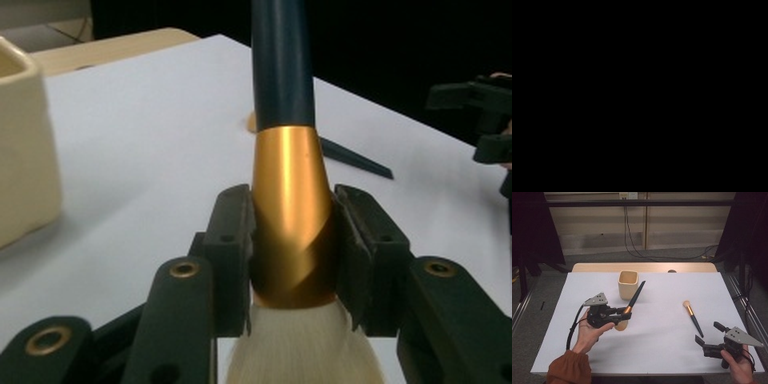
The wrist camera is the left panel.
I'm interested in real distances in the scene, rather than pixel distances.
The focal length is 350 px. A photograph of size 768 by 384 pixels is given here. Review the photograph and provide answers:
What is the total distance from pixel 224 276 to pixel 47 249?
0.662ft

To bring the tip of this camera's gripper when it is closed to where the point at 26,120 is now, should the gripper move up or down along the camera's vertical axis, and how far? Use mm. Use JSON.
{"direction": "up", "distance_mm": 44}

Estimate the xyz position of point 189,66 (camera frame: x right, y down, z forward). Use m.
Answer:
(-0.092, -0.175, 0.483)

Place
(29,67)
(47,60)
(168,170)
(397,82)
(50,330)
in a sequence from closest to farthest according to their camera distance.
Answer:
(50,330) → (29,67) → (168,170) → (47,60) → (397,82)

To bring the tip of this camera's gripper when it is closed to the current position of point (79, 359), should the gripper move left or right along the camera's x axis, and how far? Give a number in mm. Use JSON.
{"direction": "left", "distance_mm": 39}

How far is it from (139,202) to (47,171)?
0.076m

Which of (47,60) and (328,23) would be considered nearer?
(47,60)

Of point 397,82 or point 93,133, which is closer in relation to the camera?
point 93,133

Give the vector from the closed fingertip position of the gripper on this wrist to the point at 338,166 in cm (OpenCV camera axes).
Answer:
(7.9, -3.5, 26.5)

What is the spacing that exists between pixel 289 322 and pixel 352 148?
366 millimetres

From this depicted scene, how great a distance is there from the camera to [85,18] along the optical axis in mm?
1632

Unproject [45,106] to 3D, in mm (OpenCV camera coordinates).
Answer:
(-113, -46, 187)

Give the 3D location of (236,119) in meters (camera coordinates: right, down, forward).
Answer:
(-0.023, -0.085, 0.406)

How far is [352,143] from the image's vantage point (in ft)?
1.406

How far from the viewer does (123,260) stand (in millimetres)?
231

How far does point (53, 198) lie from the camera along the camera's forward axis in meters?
0.224

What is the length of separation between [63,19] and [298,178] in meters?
1.871

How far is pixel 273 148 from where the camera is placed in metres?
0.081

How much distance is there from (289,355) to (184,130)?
1.034 ft

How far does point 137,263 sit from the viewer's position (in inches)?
9.10

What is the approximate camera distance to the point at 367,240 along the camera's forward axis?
6.7cm

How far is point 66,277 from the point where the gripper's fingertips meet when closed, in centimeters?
16.7

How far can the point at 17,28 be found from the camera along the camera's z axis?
139.3cm

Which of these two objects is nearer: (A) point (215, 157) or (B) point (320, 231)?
(B) point (320, 231)

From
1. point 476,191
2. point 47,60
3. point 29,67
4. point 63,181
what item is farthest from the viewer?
point 47,60

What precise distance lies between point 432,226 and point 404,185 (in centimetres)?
6.2

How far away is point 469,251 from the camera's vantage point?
12.70 inches
